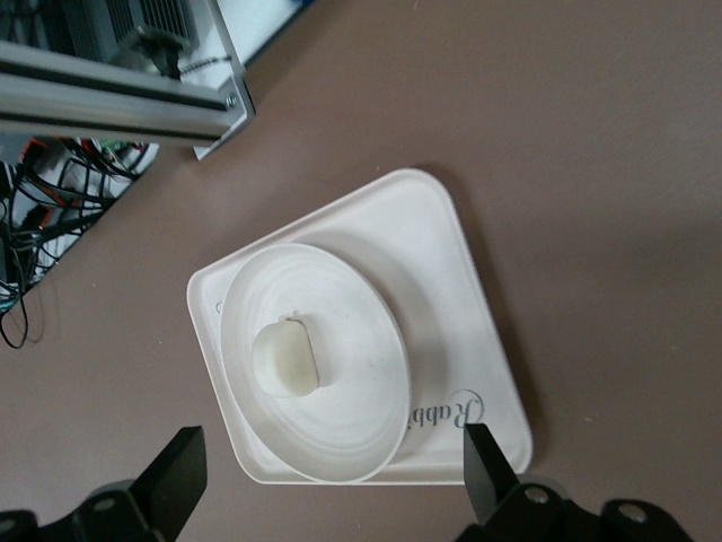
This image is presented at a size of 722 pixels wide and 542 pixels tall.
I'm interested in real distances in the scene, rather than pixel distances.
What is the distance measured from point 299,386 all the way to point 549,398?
0.610 feet

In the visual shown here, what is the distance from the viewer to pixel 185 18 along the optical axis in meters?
0.38

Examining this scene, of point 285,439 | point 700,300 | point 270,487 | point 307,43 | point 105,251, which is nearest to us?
point 700,300

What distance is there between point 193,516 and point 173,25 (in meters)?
0.54

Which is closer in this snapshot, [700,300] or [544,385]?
[700,300]

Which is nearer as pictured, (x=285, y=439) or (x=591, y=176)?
(x=591, y=176)

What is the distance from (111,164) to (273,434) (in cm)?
35.7

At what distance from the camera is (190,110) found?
1.150ft

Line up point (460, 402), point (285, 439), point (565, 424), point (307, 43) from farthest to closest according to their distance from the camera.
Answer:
point (285, 439) → point (307, 43) → point (460, 402) → point (565, 424)

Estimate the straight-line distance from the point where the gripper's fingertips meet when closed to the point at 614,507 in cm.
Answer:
9.5

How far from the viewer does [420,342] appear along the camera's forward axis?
1.035 ft

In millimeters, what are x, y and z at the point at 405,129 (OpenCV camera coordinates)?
(29, -99, 300)

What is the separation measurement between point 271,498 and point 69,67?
0.41 meters

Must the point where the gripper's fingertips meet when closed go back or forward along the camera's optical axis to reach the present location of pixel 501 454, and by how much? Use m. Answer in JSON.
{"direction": "back", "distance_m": 0.039}

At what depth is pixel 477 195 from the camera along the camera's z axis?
279mm

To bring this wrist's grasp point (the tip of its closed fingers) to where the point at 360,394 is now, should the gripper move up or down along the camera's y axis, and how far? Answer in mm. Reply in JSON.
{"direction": "down", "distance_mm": 39}

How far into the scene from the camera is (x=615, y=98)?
0.23 meters

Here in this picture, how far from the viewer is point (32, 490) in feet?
2.87

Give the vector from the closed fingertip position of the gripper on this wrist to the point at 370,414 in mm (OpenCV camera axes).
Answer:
(16, 54, 187)

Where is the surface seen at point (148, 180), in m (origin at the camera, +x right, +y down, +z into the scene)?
(-0.237, -0.102, 0.478)

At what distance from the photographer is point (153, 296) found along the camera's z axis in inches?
19.93

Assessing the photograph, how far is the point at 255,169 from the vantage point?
385 mm

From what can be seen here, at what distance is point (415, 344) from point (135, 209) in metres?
0.37

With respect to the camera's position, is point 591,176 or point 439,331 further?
point 439,331

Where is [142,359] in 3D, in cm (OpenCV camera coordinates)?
(-27.7, 10.9, 54.3)

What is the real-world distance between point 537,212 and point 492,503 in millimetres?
189

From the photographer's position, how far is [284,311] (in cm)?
38.2
